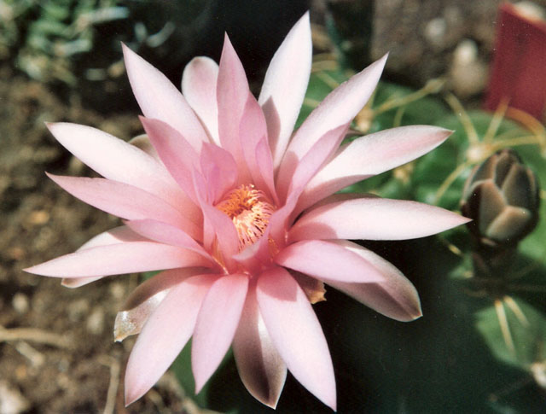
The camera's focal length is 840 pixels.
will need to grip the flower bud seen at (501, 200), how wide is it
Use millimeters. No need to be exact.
11 millimeters
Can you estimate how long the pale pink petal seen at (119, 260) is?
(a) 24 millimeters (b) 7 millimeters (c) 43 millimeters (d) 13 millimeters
(a)
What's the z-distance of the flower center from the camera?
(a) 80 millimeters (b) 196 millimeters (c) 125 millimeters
(c)
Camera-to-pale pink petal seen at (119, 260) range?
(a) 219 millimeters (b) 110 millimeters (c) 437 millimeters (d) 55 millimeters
(b)
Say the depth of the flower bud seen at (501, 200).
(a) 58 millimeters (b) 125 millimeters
(b)
